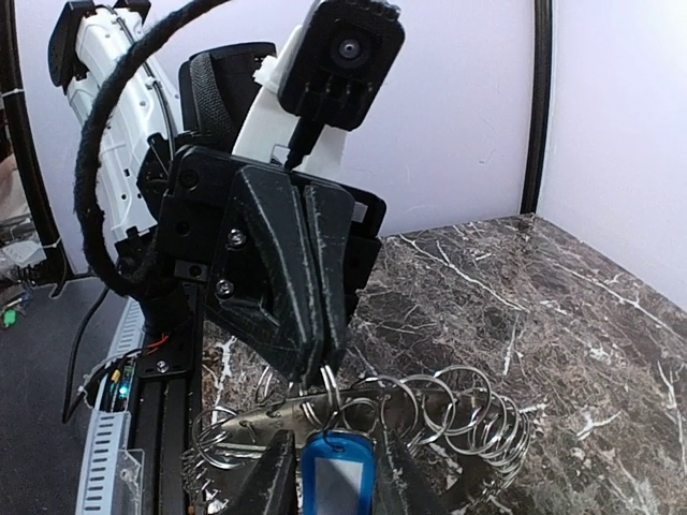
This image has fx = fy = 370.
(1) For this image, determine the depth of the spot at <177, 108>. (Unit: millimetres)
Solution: 278
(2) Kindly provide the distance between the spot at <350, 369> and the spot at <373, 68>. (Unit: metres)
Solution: 0.325
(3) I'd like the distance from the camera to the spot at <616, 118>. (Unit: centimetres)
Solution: 50.8
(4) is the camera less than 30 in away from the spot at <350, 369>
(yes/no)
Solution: Yes
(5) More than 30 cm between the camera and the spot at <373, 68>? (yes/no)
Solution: No
